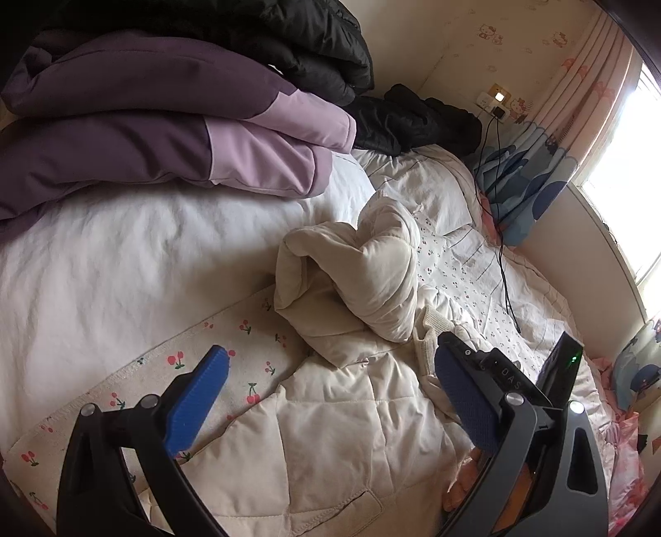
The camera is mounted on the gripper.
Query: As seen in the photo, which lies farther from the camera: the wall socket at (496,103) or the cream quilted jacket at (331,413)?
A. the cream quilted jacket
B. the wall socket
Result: B
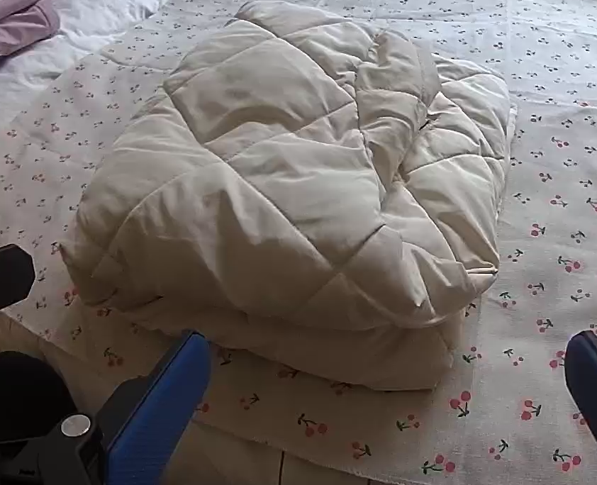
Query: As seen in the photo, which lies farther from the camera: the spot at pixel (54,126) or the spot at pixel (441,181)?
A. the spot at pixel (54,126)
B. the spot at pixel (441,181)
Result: A
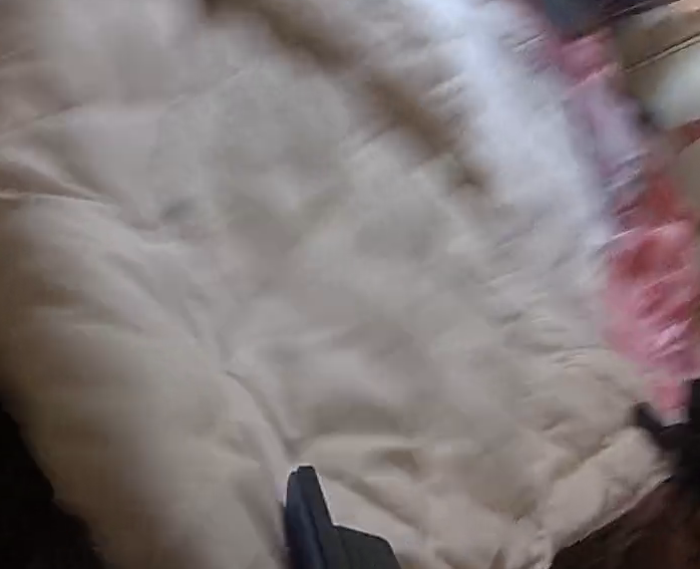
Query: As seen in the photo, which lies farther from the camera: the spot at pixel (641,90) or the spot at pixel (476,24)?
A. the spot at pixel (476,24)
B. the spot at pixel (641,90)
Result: B
